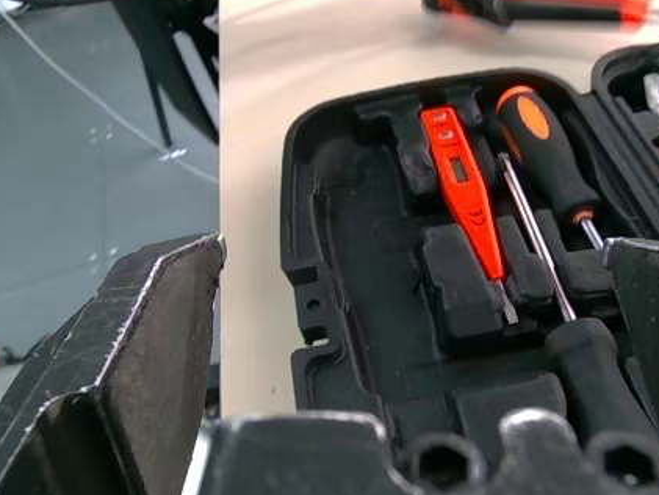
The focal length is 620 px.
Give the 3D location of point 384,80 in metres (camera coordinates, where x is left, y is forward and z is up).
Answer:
(-0.032, 0.359, 0.097)

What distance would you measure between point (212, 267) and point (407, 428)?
0.124 meters

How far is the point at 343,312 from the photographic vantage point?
0.226 metres

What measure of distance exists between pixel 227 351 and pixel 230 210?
0.266 feet

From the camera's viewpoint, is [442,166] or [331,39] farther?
[331,39]

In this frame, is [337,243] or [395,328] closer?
[395,328]

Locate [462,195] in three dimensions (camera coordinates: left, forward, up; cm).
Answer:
(-5.6, 25.6, 2.2)

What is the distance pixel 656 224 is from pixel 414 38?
0.212 meters

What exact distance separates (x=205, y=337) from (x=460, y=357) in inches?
5.88

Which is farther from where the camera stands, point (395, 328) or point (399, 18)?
point (399, 18)

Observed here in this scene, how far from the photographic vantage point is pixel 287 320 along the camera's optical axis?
256 mm

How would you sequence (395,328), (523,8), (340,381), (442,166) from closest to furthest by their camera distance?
(340,381), (395,328), (442,166), (523,8)

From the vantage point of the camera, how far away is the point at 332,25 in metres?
0.410

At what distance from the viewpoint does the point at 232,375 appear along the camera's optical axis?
0.243 metres

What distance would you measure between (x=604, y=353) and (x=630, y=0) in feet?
0.865

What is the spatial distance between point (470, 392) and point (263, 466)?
0.522 ft

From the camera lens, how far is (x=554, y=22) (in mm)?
371

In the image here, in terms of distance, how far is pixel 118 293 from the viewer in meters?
0.072

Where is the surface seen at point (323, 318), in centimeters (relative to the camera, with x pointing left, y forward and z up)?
(0.2, 21.9, -2.5)

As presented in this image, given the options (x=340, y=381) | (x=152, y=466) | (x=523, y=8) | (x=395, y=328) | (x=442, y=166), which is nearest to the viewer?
(x=152, y=466)

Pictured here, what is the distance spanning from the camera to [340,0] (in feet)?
1.419

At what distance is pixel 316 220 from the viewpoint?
10.28 inches

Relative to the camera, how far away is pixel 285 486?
1.87 inches
